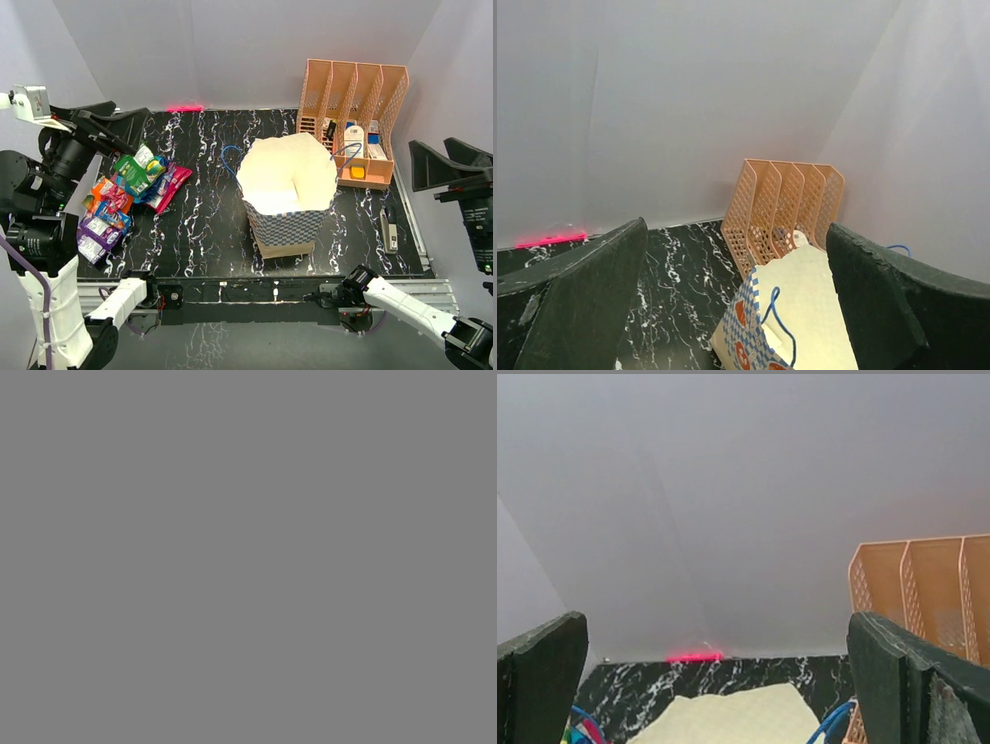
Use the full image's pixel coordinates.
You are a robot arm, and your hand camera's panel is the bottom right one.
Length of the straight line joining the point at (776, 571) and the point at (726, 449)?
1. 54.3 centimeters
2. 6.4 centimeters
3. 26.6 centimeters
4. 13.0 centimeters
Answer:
3
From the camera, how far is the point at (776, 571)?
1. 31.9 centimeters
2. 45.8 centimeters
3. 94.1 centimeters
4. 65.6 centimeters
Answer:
3
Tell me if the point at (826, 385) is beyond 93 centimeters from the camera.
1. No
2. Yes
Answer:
1
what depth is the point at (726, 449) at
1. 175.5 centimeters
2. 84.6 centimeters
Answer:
2
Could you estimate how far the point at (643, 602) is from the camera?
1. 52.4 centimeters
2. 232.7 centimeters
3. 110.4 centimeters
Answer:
3
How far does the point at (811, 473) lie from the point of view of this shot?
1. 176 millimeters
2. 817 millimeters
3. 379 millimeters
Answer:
2
